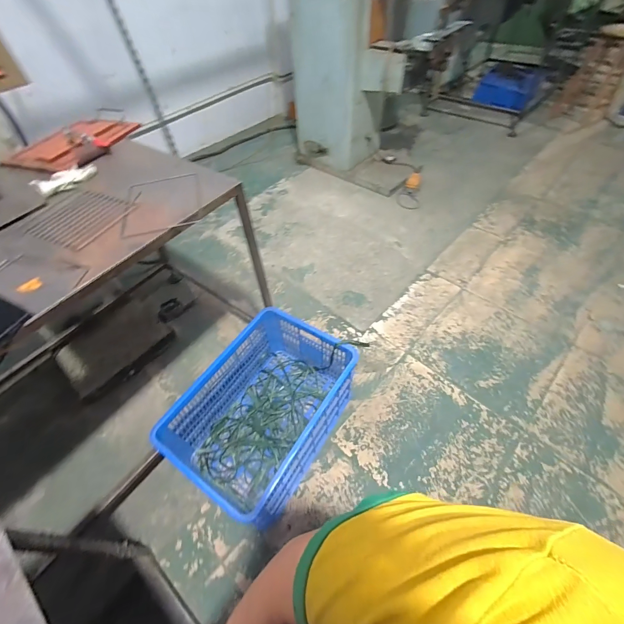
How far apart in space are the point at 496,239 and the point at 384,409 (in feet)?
3.680

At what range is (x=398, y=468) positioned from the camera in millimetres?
1142

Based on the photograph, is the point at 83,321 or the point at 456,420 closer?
the point at 456,420

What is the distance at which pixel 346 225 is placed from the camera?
1.983 meters

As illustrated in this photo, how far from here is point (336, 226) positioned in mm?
1971

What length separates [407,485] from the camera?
1110 millimetres

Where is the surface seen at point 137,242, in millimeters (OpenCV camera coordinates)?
(-406, -161, 730)

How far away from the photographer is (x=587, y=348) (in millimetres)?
1337

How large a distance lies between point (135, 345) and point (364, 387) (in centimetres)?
106.5

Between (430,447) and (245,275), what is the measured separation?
120.1 cm

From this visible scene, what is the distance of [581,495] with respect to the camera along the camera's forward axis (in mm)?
1068

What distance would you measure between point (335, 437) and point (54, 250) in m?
1.038

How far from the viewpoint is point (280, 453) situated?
3.770 ft

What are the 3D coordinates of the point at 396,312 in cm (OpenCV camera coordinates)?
(40.1, -0.1, 153.6)

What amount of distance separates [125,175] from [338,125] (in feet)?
5.039

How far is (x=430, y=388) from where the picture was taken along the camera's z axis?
4.299 ft

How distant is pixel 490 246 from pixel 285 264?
1.104 m

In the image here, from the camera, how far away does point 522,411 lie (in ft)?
4.038

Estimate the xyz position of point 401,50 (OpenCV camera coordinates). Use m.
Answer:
(0.468, -1.375, 1.650)

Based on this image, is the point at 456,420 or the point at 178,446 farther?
the point at 456,420

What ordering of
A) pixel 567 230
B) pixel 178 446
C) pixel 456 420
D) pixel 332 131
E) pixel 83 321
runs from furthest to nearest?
pixel 332 131 → pixel 567 230 → pixel 83 321 → pixel 456 420 → pixel 178 446

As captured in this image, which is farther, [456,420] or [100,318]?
[100,318]

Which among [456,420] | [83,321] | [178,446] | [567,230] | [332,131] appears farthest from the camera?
[332,131]
